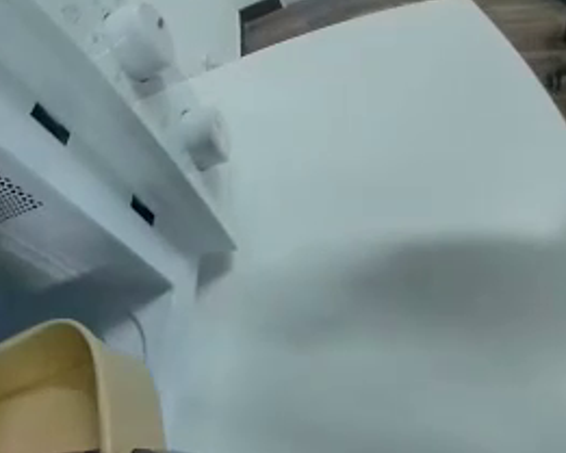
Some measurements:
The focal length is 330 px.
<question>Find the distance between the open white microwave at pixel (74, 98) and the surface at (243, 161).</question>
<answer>21.5 cm</answer>
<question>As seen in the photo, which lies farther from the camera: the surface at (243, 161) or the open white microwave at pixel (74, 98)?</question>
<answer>the surface at (243, 161)</answer>
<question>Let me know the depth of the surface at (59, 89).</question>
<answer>12.2 cm</answer>
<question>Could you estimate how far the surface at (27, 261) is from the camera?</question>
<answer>17.9 cm</answer>
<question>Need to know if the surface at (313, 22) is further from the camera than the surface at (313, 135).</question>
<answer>yes</answer>
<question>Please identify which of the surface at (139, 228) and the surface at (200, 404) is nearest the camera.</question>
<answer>the surface at (139, 228)</answer>
